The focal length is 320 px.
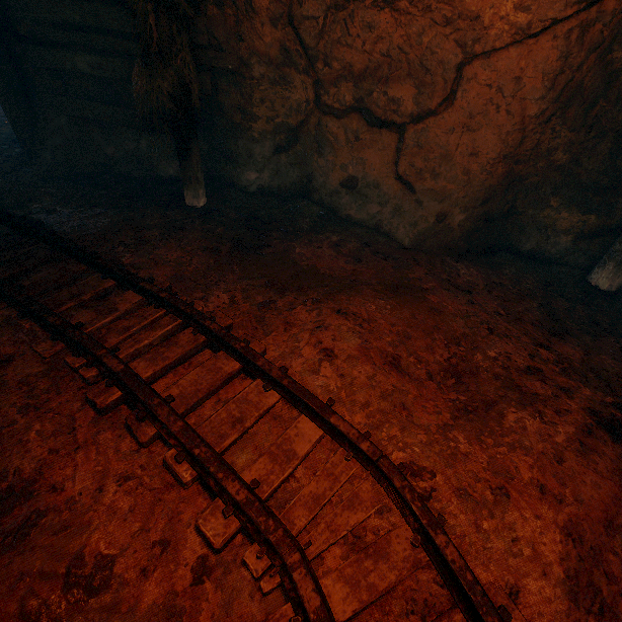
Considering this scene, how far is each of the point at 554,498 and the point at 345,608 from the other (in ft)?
4.54

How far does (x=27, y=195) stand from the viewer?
442cm

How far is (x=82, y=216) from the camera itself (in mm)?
4027

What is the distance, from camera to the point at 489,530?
69.1 inches

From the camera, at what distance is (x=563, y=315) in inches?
144

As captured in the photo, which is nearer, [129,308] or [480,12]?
[129,308]

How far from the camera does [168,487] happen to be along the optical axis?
1.92 m

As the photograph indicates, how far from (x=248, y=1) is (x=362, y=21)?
123 centimetres

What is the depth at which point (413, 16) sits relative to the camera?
3275 mm

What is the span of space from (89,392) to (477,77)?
14.9ft

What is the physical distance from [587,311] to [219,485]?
432 cm

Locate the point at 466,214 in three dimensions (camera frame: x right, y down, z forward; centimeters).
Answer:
(189, -117, 397)

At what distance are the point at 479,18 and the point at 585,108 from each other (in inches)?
59.5

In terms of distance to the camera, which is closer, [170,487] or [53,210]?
[170,487]

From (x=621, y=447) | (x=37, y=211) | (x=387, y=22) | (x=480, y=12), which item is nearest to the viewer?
(x=621, y=447)

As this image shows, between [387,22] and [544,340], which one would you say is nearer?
[544,340]

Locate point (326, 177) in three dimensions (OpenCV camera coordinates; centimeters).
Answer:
(23, -192, 471)

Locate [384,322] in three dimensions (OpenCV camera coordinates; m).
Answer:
(0.67, 0.11, 2.98)

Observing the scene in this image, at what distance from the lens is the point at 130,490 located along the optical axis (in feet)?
6.09

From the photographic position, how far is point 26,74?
4.46 m

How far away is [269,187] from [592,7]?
392 centimetres

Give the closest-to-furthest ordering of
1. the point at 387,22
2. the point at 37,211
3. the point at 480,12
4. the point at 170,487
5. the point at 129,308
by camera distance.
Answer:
1. the point at 170,487
2. the point at 129,308
3. the point at 480,12
4. the point at 387,22
5. the point at 37,211

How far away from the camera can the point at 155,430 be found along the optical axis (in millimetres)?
2053
